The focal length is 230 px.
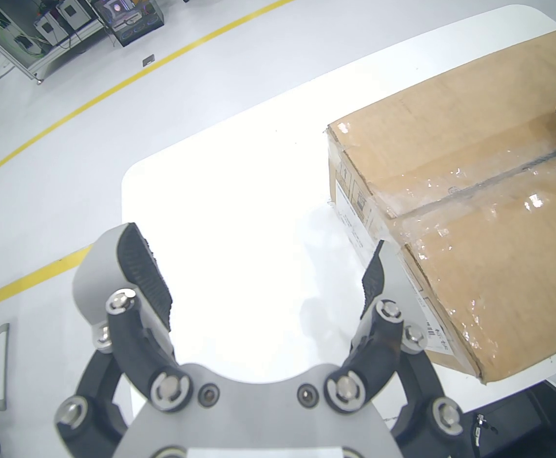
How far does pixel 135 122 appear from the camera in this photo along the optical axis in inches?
62.38

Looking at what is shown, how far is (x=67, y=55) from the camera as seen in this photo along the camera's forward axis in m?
2.335

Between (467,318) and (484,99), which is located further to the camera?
(484,99)

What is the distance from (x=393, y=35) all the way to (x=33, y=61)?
344.7 centimetres

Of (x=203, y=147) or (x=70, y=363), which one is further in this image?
(x=70, y=363)

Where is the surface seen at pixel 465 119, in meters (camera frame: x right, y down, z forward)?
(0.169, -0.098, 0.211)

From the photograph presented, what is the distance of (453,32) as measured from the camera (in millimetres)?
466

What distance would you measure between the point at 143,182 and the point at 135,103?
164.8 centimetres

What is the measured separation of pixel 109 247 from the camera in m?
0.084

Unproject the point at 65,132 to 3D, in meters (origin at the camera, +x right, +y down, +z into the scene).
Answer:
(-1.778, -0.818, 1.749)

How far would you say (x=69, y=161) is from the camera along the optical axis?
1.593 metres

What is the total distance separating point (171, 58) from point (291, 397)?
95.12 inches

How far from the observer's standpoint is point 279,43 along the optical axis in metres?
1.576

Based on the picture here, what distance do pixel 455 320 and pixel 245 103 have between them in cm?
154.5

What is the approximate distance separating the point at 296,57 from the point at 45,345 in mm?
2254

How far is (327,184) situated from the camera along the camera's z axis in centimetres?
40.1

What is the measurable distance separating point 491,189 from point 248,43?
6.603ft

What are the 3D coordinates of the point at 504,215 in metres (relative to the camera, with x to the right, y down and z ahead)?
(0.169, -0.010, 0.175)

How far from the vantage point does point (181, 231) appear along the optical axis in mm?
425

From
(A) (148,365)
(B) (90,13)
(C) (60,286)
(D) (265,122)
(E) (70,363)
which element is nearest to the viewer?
(A) (148,365)

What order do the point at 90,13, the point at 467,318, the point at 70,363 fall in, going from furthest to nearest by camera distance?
the point at 90,13 → the point at 70,363 → the point at 467,318

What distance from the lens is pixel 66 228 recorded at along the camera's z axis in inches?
53.41

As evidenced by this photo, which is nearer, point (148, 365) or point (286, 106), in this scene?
point (148, 365)
